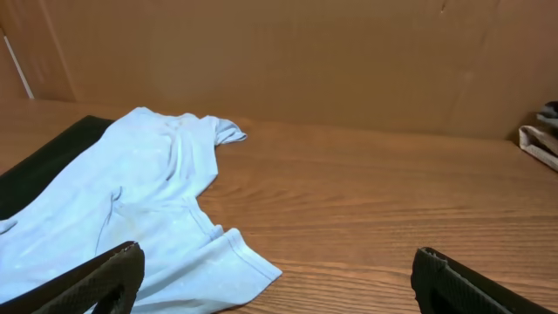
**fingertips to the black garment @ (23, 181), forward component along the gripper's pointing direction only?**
23 cm.

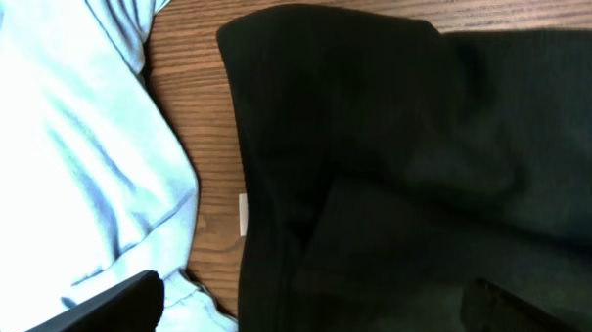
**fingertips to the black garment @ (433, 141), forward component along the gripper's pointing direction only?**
8 cm.

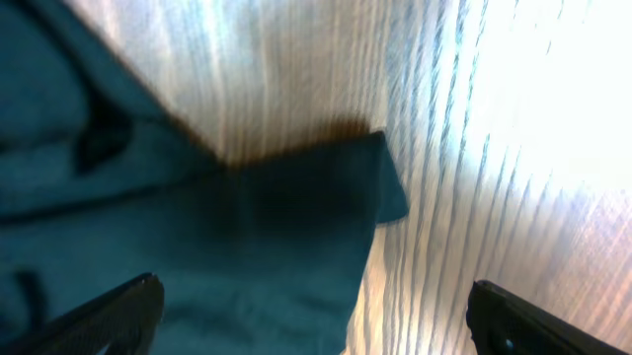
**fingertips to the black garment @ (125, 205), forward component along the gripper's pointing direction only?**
7 cm.

